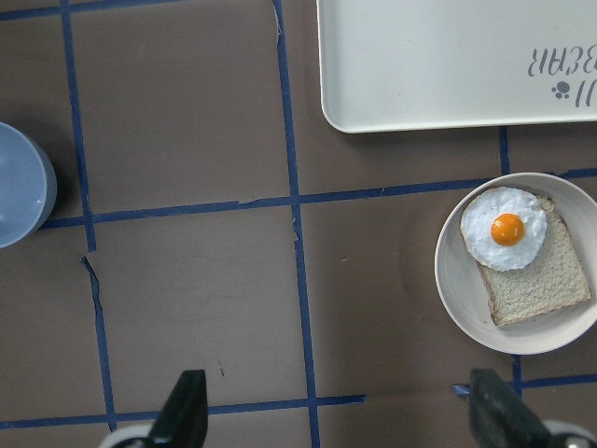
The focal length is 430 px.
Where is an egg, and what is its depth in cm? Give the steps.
Position in the image: (505, 221)
Endpoints: (461, 229), (546, 229)
Size in pixels = 546 - 461 = 85 px
Real size ≈ 9.1 cm
Depth = focal length * real size / size in pixels = 430 * 9.1 / 85 = 46.0 cm
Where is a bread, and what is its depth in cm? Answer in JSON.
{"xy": [552, 284], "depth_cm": 47.3}
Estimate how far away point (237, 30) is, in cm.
48.4
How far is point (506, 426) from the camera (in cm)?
12.0
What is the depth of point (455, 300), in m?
0.482
